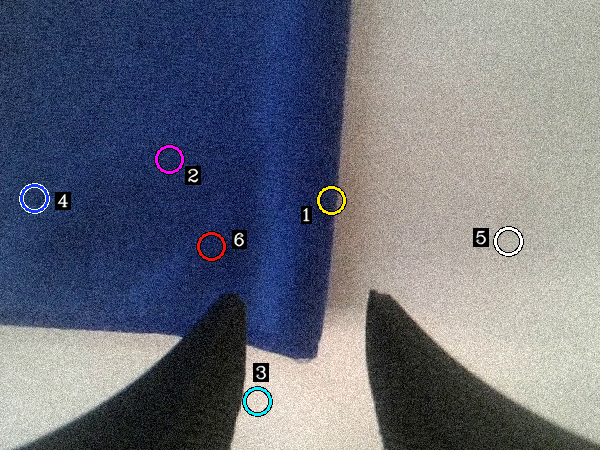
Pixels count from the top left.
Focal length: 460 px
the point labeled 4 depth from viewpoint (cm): 15.3
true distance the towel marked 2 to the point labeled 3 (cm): 8.8
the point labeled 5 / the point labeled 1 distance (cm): 5.9
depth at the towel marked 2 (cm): 14.8
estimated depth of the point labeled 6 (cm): 14.8
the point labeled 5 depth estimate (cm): 14.8
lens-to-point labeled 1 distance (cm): 14.0
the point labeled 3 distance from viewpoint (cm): 16.1
